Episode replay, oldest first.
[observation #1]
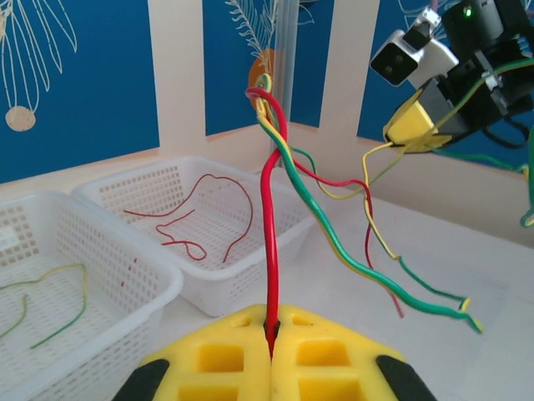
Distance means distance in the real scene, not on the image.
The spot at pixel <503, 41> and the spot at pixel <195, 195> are 55 centimetres apart.
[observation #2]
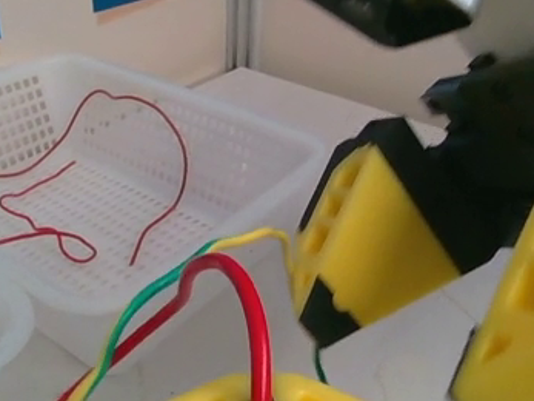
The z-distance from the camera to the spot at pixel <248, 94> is 83 centimetres.
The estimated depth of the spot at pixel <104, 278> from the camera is 49 centimetres.
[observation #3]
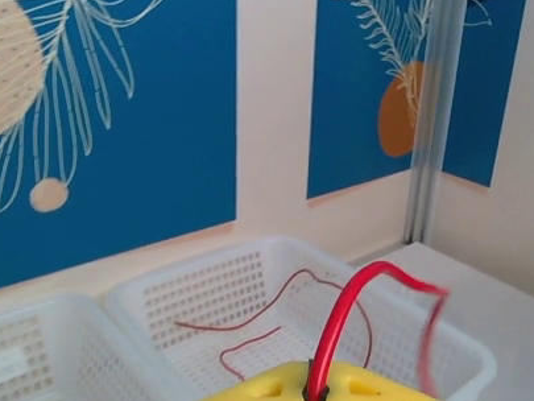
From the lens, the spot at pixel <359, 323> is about 60 centimetres away.
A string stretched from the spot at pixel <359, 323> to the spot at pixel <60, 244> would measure 34 centimetres.
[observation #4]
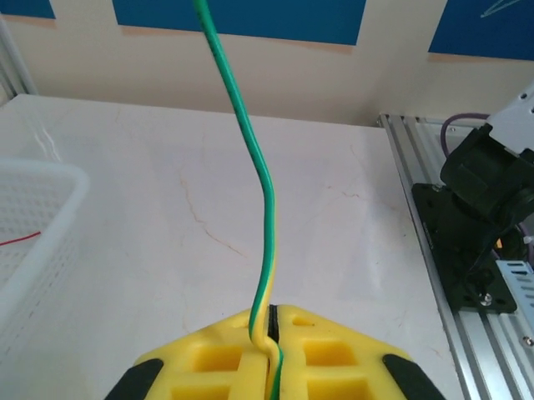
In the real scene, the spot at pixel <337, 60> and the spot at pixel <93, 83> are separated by 48 centimetres, point to point.
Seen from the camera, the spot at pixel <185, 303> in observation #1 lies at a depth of 45 centimetres.
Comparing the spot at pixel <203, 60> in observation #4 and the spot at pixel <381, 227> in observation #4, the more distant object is the spot at pixel <203, 60> in observation #4.
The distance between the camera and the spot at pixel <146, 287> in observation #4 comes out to 35 centimetres.
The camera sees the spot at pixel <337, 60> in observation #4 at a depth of 58 centimetres.
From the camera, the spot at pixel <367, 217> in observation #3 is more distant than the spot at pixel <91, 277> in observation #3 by 28 centimetres.
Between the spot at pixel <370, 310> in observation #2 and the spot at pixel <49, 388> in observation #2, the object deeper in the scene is the spot at pixel <49, 388> in observation #2.
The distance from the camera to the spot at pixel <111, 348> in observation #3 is 50 centimetres.
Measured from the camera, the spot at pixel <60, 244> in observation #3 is 56 centimetres away.
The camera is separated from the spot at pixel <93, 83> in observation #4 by 65 centimetres.
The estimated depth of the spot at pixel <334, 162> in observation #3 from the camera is 78 centimetres.
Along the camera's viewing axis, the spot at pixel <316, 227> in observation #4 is 43 centimetres out.
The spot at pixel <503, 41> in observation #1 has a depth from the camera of 33 centimetres.
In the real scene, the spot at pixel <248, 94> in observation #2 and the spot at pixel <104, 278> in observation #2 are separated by 41 centimetres, point to point.
